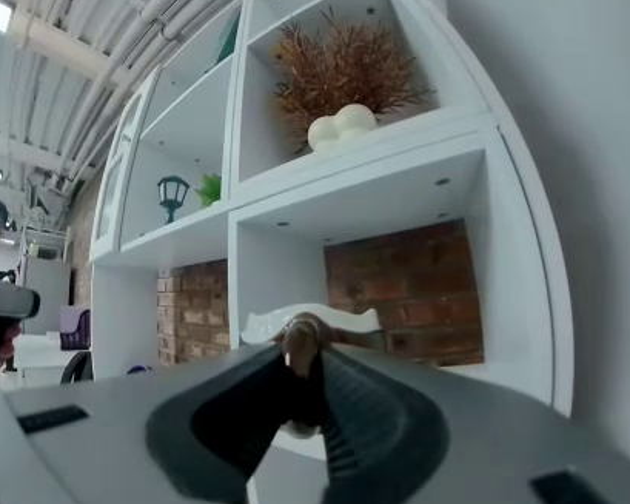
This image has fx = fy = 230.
Camera-to-point (103,62) range, in cm? No need to be exact. Reply in plain English. The distance between the lens and point (103,62) is 105 cm.
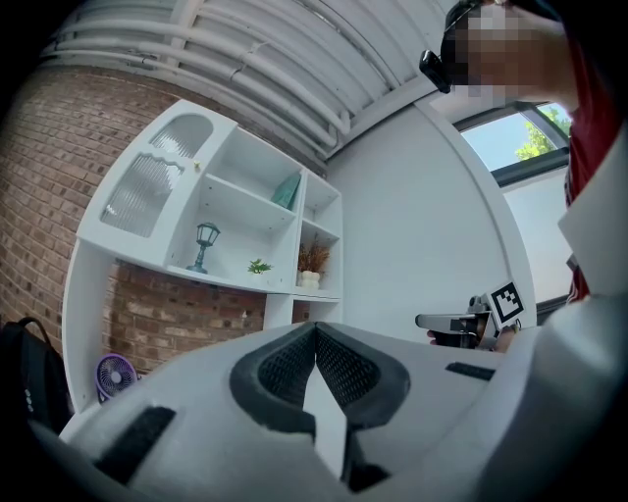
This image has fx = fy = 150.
Camera-to-point (358,252) range, in cm? No need to be exact. Reply in plain English. The distance between the lens and point (358,252) is 96 cm.
